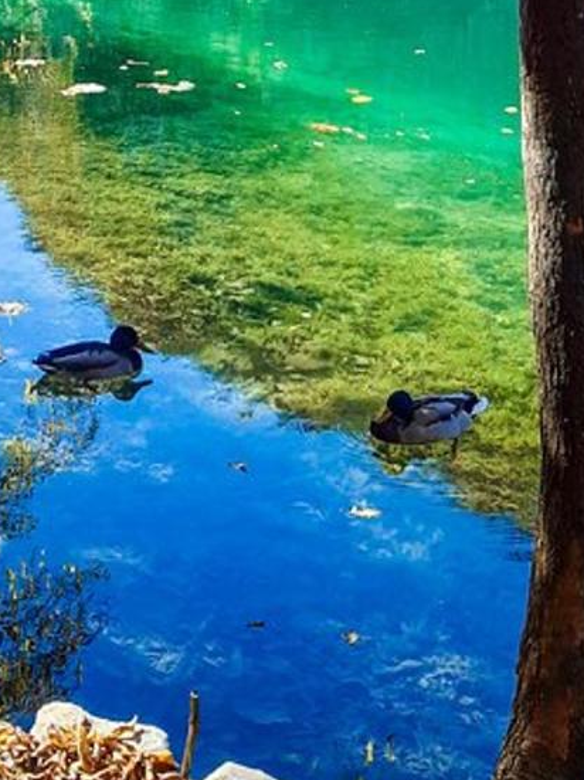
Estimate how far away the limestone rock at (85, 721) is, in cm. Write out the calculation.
Opposite edges: (34, 717), (168, 737)
Actual span ≈ 28.8 cm
Span in the image = √((168 - 34)² + (737 - 717)²) = 135 px
Focal length ≈ 1560 px
Distance = focal length · actual span / span in the image = 1560 · 28.8 / 135 = 332.8 cm
